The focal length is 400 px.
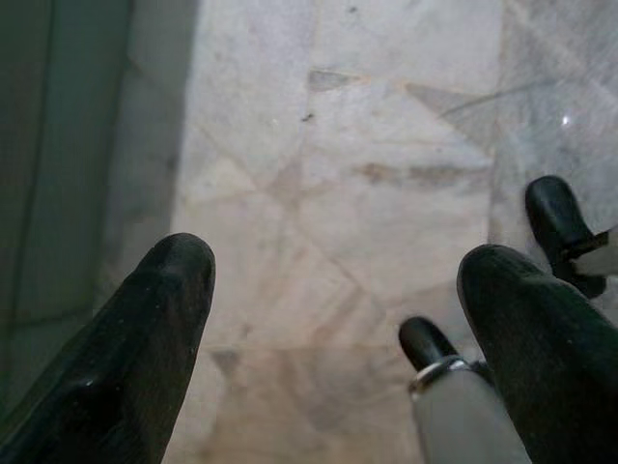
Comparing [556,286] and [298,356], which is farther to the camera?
[298,356]

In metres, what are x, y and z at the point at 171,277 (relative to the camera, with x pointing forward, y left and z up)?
(0.077, 0.028, -0.009)

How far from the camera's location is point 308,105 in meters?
0.675

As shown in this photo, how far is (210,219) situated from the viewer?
2.298 feet

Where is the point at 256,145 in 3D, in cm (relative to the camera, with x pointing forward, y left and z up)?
(68.9, 9.9, 15.2)

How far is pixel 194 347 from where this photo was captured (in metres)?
0.088

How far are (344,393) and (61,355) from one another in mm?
656

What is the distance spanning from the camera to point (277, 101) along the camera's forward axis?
684mm

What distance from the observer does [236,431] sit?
0.686 metres

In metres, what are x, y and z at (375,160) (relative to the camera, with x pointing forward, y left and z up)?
(0.656, -0.103, 0.119)

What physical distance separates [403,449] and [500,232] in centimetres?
38.8

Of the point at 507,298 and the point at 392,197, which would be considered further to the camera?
the point at 392,197

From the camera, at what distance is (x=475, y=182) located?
63.2 cm

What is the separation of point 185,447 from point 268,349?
23.9 cm

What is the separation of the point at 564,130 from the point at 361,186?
1.075 ft

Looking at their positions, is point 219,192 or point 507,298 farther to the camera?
point 219,192

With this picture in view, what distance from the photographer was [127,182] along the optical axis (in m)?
0.737

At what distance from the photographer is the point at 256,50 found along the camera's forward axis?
693 millimetres

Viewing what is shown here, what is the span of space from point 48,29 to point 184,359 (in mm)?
567

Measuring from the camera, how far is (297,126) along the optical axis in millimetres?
677

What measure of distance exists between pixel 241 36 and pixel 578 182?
0.613 m
